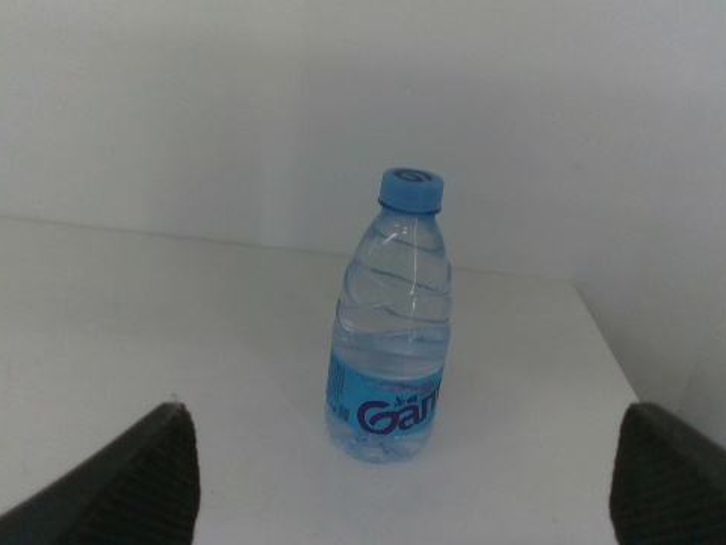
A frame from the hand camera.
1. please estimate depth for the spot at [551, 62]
Roughly 57.0 centimetres
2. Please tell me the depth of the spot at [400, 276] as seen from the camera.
Roughly 34.7 centimetres
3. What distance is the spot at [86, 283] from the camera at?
Roughly 54.4 centimetres
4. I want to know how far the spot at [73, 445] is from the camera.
Roughly 37.5 centimetres
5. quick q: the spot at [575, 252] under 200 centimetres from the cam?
Yes
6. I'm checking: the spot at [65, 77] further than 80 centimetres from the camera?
No
